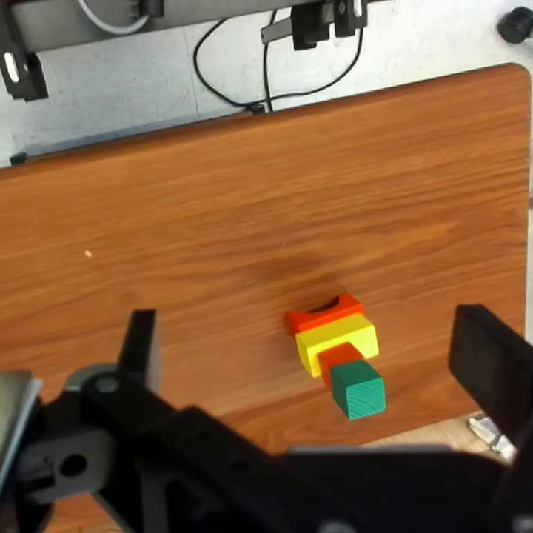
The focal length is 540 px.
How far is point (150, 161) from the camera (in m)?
0.445
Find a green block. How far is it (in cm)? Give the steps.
Pixel: (358, 389)
Opposite edges: (350, 362), (366, 416)
Size in the image = √((366 − 350)² + (416 − 362)²) = 56 px
Actual size ≈ 4.3 cm
Depth = focal length × actual size / size in the image = 540 × 4.3 / 56 = 41.5 cm
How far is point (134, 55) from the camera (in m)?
1.201
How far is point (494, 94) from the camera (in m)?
0.484
